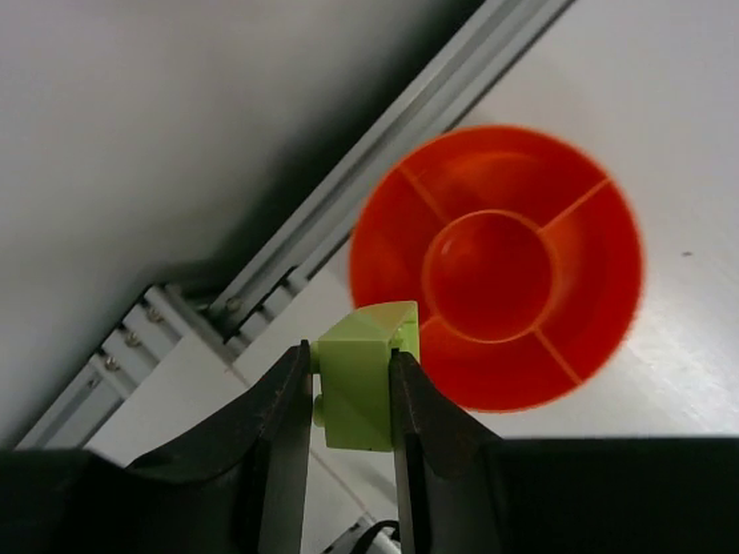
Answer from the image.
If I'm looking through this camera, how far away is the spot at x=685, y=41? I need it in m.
0.322

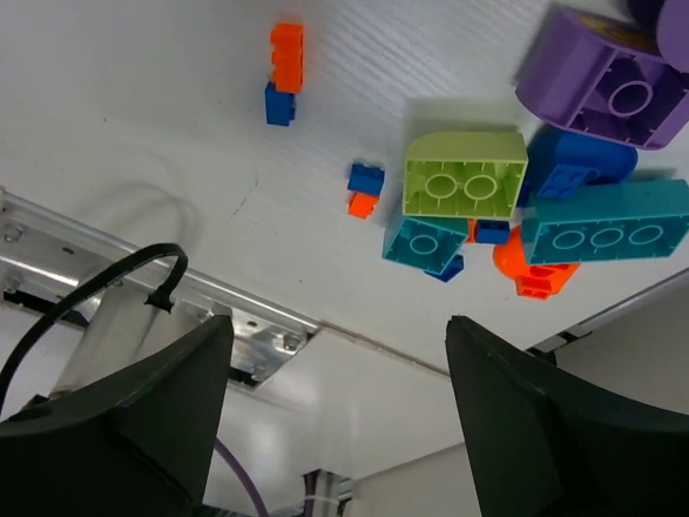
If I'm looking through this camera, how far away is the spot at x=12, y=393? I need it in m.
0.457

